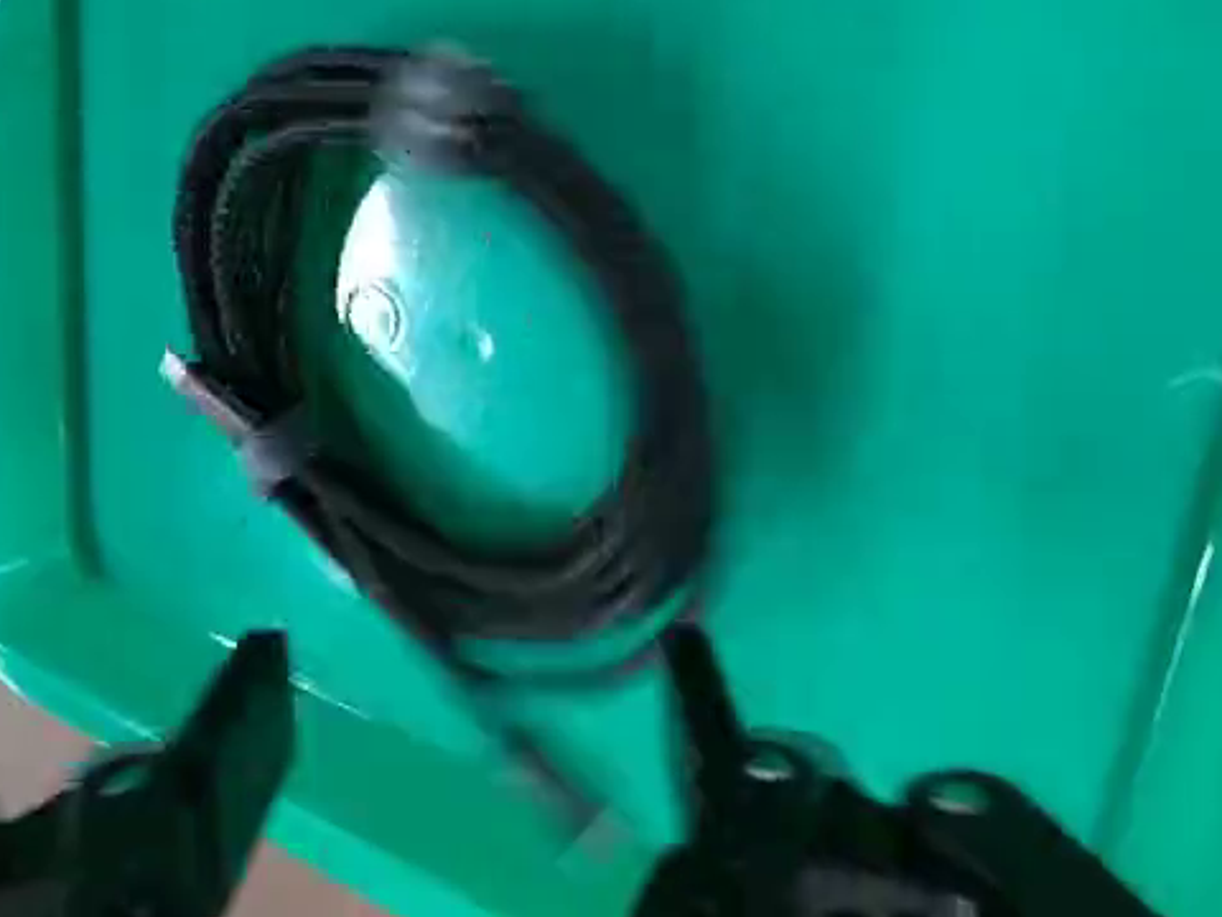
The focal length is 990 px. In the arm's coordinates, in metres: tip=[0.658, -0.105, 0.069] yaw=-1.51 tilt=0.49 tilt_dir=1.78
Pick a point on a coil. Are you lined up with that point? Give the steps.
Coil: pixel (647, 368)
Spot straight below the gripper: (597, 558)
Error right in the picture: about 0.012 m
Error up in the picture: about 0.040 m
Picture right, in the arm's axes = (cos(yaw), sin(yaw)) = (cos(-1.51), sin(-1.51)) = (0.061, -0.998)
Picture up, in the arm's axes = (-sin(yaw), cos(yaw)) = (0.998, 0.061)
Move = error right * picture right + error up * picture up = 0.012 * (0.061, -0.998) + 0.040 * (0.998, 0.061) = (0.041, -0.010) m
Target = tip + move = (0.658, -0.105) + (0.041, -0.010) = (0.699, -0.115) m
Length of the move = sqrt(0.041^2 + (-0.010)^2) = 0.042 m
Lined up (within 0.02 m)? 0.042 >= 0.02, so no
